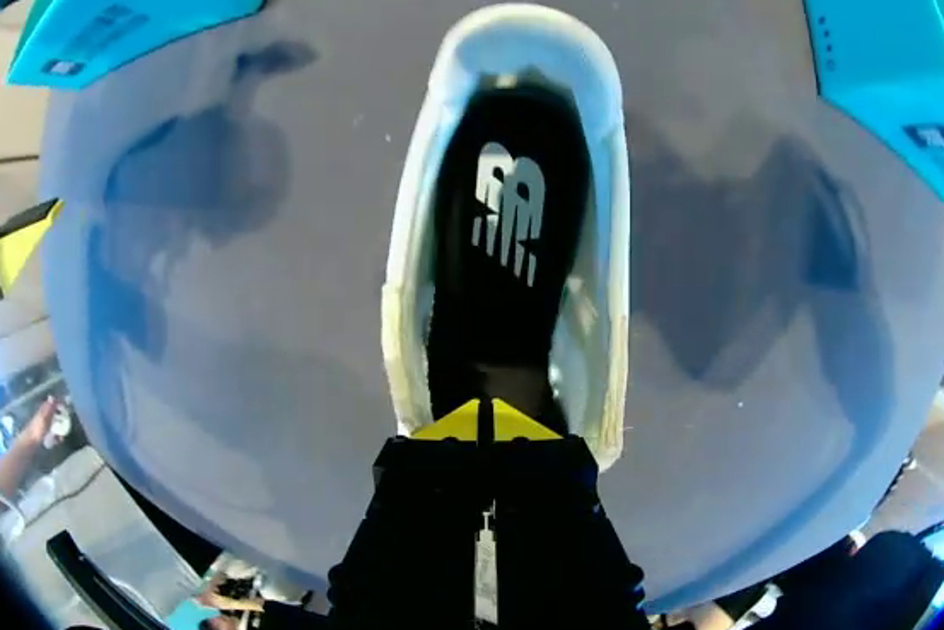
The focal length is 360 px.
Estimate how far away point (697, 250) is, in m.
0.188
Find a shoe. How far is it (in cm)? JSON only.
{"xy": [506, 292], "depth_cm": 14.9}
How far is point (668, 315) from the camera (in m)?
0.197
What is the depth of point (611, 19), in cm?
16.2
